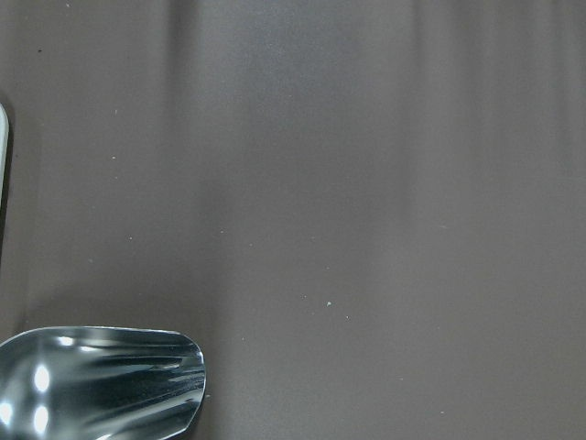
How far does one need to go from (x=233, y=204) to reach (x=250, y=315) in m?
0.088

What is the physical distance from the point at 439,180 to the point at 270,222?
141 millimetres

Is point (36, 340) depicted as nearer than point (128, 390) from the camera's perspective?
Yes

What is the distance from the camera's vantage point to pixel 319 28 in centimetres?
34.9

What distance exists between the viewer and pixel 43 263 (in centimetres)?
32.4

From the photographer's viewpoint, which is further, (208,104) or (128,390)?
(208,104)

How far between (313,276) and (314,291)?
12mm

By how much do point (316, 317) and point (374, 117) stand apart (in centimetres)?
16.7

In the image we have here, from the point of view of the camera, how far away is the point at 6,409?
288 mm

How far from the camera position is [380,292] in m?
0.334

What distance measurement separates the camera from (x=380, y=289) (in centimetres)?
33.5

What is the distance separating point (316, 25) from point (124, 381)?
0.316 metres

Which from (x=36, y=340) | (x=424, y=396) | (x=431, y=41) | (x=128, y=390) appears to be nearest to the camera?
(x=36, y=340)

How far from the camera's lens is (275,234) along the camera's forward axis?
33.4 centimetres

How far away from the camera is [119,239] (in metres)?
0.328

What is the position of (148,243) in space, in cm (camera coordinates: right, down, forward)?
(-11.3, 1.9, 32.9)

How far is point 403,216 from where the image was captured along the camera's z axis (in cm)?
34.0

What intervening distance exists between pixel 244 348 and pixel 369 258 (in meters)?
0.120

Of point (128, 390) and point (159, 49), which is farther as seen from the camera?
point (159, 49)

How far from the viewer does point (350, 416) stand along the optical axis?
326mm

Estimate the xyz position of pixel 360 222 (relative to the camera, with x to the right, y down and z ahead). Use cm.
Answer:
(5.3, 0.3, 33.8)

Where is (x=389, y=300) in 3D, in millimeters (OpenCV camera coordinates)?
(75, 64, 334)

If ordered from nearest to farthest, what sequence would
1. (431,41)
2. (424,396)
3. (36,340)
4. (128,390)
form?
(36,340) → (128,390) → (424,396) → (431,41)
